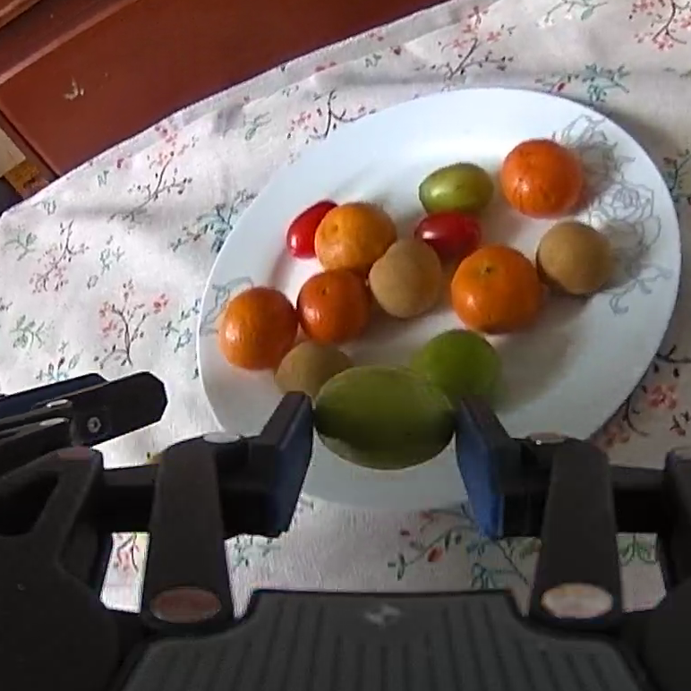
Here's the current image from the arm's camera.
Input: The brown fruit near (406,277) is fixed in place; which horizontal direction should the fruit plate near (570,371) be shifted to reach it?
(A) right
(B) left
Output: B
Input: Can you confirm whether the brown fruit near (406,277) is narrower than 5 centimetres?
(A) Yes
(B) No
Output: A
